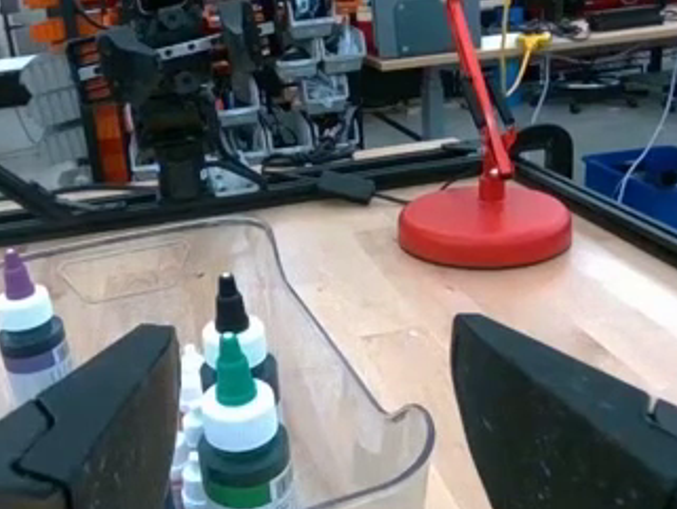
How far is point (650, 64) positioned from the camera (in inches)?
142.09

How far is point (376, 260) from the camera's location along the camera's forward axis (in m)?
0.610

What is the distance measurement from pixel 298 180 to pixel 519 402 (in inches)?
27.75

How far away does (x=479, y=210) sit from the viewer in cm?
62.5

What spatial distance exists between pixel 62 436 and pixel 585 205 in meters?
0.678

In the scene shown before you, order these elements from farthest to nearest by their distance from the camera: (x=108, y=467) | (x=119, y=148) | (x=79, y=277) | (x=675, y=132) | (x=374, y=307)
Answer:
(x=675, y=132)
(x=119, y=148)
(x=79, y=277)
(x=374, y=307)
(x=108, y=467)

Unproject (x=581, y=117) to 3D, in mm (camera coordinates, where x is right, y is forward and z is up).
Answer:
(1107, 3281, 639)

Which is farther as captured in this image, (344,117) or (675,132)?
(675,132)

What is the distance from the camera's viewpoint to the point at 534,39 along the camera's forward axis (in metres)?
2.061

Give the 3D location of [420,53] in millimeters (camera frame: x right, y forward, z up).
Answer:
(263, 2260, 660)

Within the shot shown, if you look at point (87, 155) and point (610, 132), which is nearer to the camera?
point (87, 155)

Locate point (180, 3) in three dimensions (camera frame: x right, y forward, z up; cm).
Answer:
(-13.4, 55.4, 21.2)

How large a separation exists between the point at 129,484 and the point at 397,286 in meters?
0.492

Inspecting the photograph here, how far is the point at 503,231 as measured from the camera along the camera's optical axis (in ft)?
1.907

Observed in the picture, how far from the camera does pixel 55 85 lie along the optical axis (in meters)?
2.494

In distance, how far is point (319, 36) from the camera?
6.803 feet

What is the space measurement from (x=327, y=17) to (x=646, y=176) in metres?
1.133

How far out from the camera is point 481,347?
9.8 centimetres

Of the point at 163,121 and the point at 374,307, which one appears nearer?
the point at 374,307

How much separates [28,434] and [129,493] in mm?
15

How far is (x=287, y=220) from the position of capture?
0.729 metres

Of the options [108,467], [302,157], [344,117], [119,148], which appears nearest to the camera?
[108,467]

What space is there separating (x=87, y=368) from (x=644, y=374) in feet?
1.348
